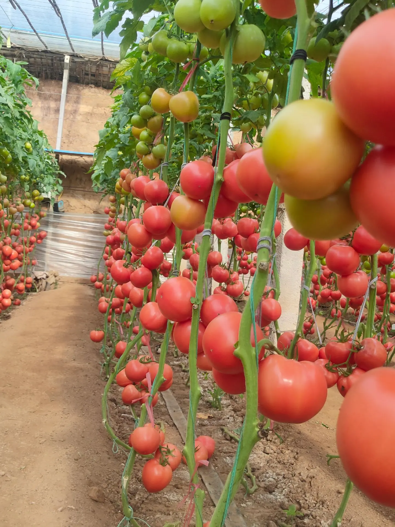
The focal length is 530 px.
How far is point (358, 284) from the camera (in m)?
0.96
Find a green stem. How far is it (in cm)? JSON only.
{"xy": [304, 300], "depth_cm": 102.5}
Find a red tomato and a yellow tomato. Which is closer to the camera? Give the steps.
Red tomato: at (290, 389), depth ≈ 57.5 cm
Yellow tomato: at (310, 150), depth ≈ 47.8 cm
Compare the depths: 47.8 < 57.5
Answer: yellow tomato
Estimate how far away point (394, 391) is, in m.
0.49
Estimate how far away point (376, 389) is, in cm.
49.3
